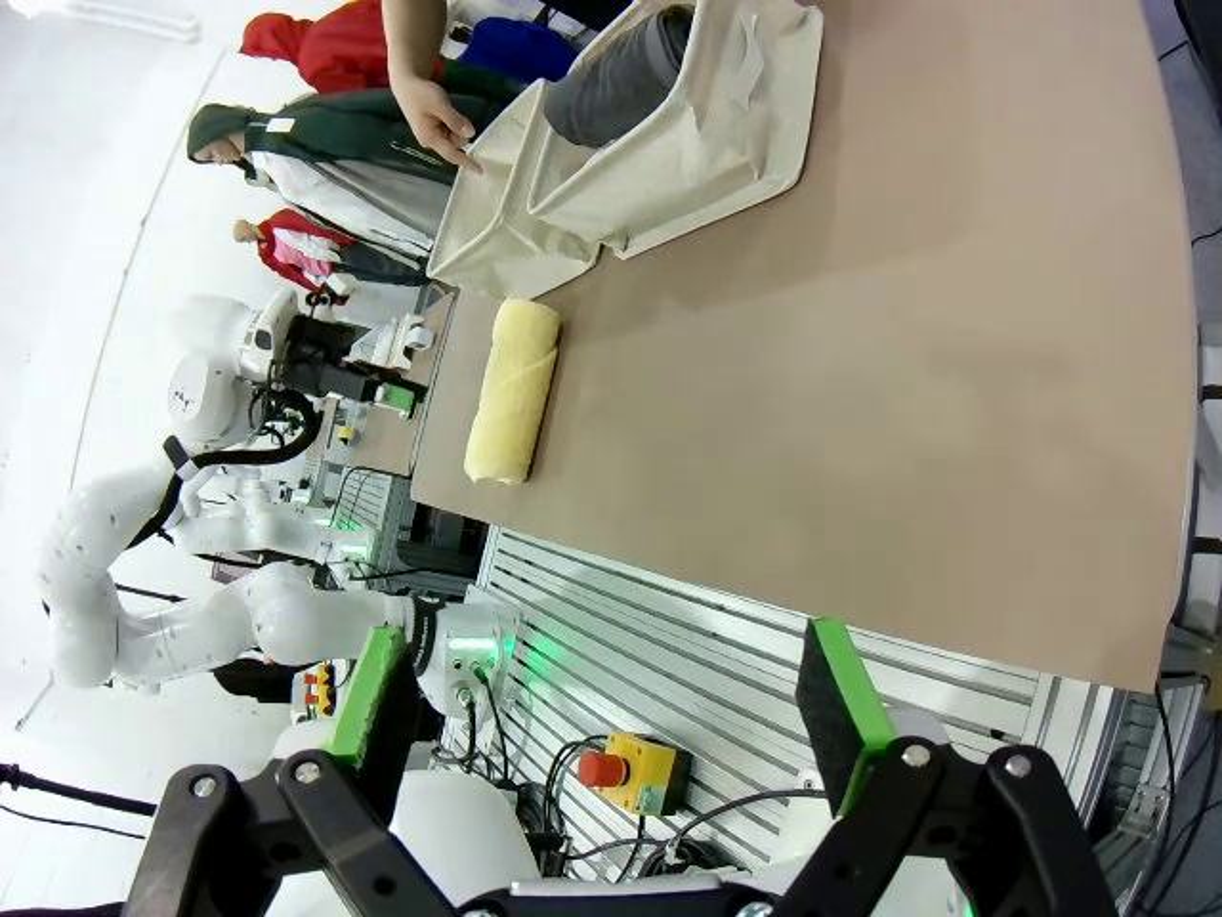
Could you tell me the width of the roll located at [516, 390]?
76 mm

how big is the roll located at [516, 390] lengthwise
214 mm

